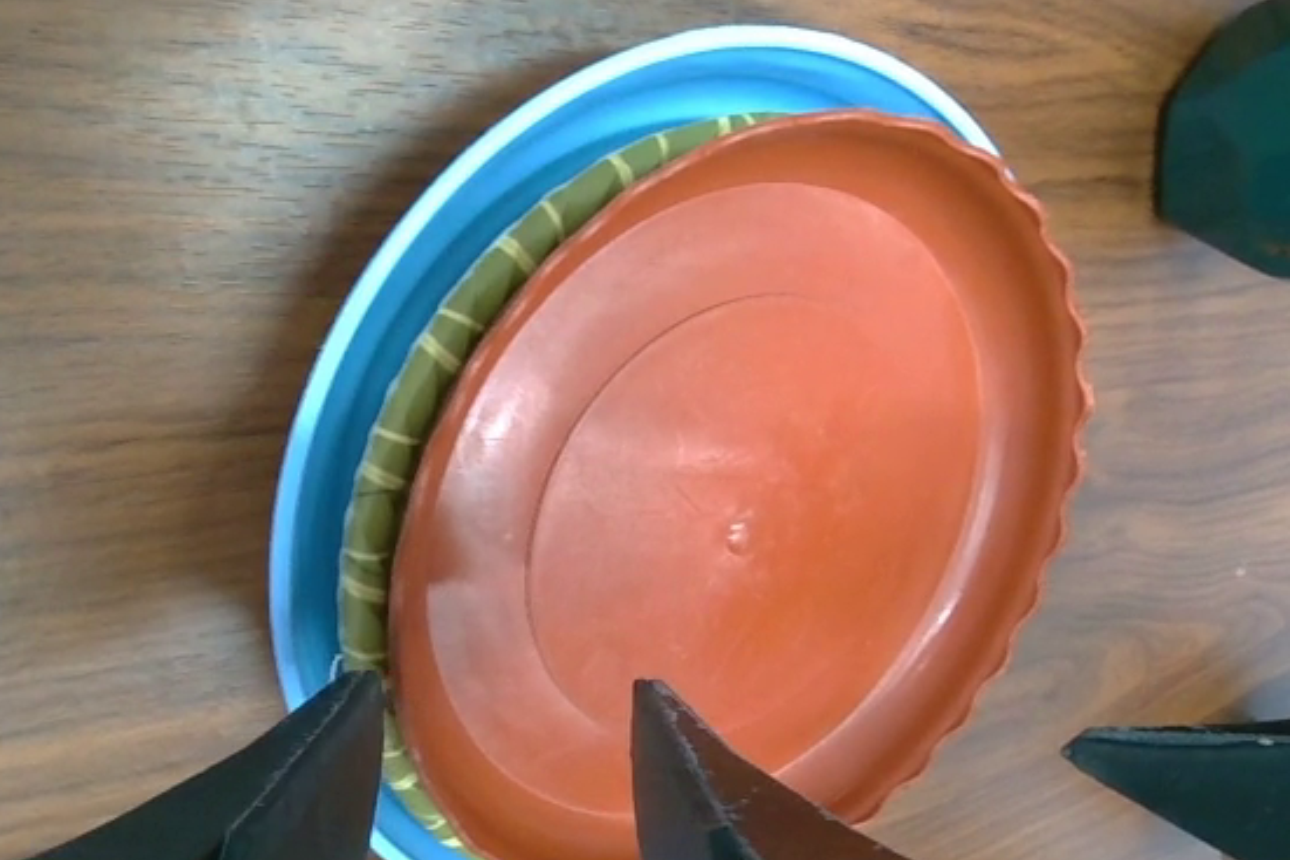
**Question:** Is the scalloped red-brown plate at pixel (752, 462) narrow enough to fit in the gripper, which opens to 7.2 cm?
**Answer:** No.

**Question:** Using the light blue plate at pixel (710, 71) as the anchor, which vertical direction in the image is the scalloped red-brown plate at pixel (752, 462)? Answer up or down.
**Answer:** Down.

